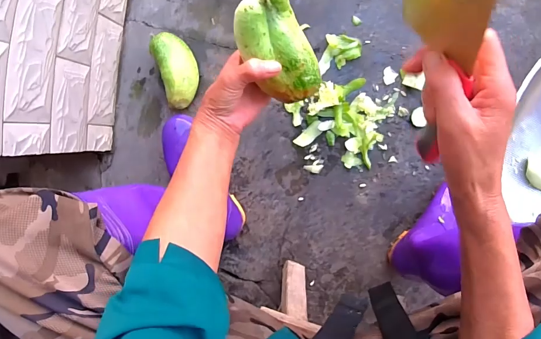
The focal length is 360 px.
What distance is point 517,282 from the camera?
21.5 centimetres

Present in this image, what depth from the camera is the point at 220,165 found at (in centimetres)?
37.5

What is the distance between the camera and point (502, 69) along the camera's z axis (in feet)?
0.629

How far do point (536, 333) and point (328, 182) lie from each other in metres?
0.428

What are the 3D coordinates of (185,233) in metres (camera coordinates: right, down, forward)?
(-0.078, 0.059, 0.322)

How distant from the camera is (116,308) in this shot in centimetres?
27.4

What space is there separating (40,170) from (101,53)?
0.292 m

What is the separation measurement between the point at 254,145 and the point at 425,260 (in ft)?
1.112

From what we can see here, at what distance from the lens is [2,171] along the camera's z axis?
62.7cm

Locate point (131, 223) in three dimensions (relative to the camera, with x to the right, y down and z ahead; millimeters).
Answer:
(-152, 58, 372)

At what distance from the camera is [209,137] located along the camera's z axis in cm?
37.7

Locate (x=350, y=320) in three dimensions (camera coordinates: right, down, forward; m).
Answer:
(0.081, 0.151, 0.336)

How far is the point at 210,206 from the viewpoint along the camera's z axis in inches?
13.92

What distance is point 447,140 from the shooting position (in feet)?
0.682

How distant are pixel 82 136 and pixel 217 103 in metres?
0.294

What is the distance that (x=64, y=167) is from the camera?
2.132 ft
